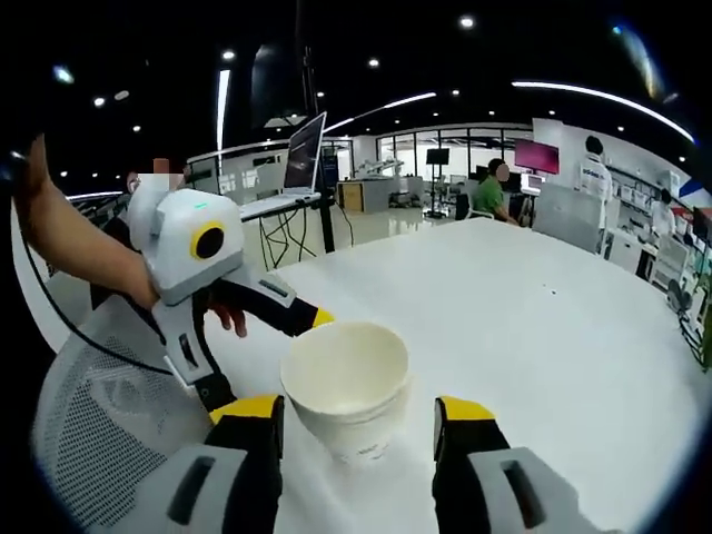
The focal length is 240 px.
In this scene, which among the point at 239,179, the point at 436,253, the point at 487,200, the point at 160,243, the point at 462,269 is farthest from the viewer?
the point at 239,179

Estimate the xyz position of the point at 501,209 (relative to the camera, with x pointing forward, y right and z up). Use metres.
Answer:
(2.016, 1.494, 0.792)

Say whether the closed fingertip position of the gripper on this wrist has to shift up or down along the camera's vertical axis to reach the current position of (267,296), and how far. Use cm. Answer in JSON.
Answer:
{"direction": "up", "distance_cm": 4.7}

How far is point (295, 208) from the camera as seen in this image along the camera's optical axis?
0.598 m

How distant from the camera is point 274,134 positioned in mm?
4780

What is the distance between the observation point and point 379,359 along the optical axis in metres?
0.118

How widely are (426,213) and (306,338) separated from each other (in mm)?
5077

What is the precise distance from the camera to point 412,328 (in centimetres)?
32.4

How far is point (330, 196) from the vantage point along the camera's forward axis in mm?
761

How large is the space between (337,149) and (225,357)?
5.794 m

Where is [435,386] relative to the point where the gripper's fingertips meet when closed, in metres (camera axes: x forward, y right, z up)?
(0.102, 0.074, -0.055)

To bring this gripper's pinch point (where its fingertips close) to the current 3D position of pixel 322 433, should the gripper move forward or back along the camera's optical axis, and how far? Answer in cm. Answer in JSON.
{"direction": "back", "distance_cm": 2.4}

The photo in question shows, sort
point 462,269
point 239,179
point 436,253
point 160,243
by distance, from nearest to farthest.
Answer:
1. point 160,243
2. point 462,269
3. point 436,253
4. point 239,179

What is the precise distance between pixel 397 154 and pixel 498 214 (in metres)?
3.988

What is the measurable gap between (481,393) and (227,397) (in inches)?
9.46

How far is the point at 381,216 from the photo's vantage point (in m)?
4.617

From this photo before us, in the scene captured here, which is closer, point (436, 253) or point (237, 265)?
point (237, 265)

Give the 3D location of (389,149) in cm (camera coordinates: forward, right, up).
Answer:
(505.6, 80.0, 336.6)

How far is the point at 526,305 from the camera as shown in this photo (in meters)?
0.344

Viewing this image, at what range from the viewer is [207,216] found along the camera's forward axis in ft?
0.399

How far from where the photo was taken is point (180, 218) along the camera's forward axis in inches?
4.33

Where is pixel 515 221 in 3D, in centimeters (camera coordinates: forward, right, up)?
(211.9, 176.8, 71.4)

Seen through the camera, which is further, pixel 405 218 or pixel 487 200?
pixel 405 218

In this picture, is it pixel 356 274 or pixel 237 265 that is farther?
pixel 356 274

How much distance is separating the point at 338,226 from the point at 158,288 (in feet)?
13.395

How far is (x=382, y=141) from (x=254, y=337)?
6.043m

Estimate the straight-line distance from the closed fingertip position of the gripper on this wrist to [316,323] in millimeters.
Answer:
80
